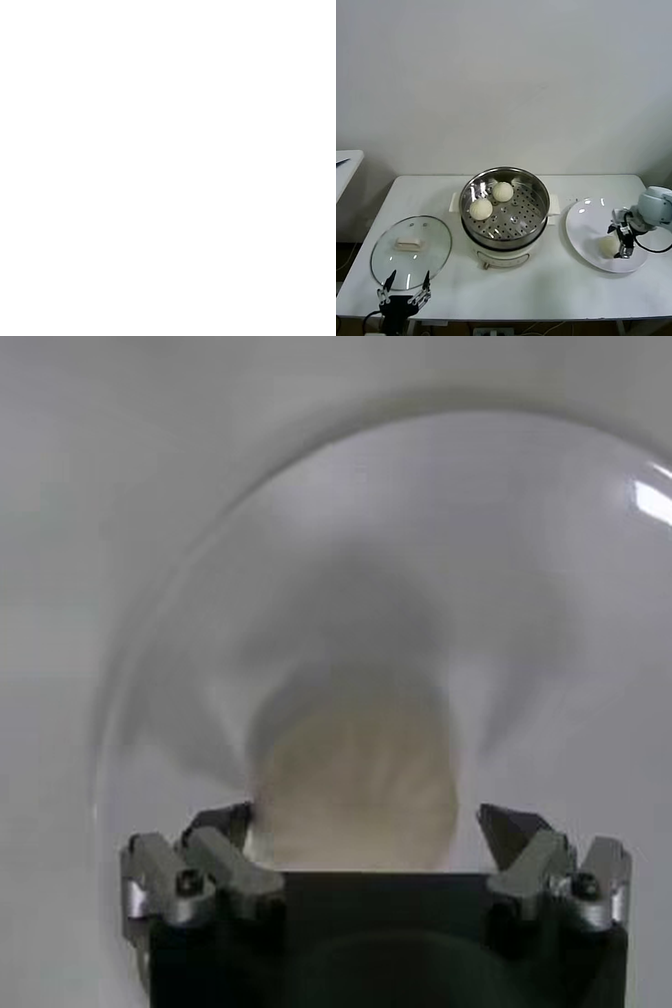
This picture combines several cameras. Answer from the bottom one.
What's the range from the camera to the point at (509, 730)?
26.0 cm

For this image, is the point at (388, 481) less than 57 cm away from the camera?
yes

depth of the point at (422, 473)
24.1 cm

